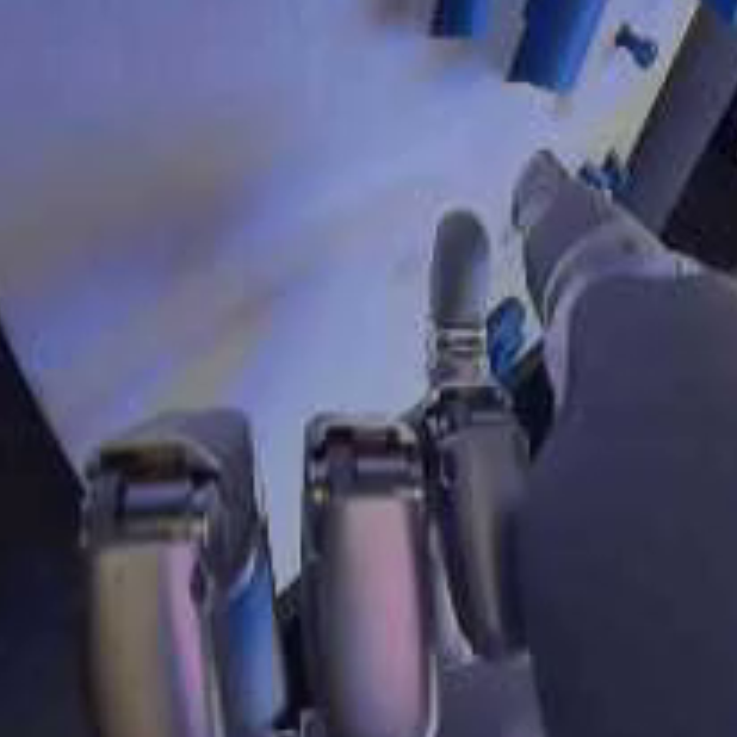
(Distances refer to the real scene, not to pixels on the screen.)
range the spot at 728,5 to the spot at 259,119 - 22.1cm
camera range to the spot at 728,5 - 16.2cm
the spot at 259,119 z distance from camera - 11.9cm
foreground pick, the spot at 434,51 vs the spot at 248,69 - the spot at 248,69
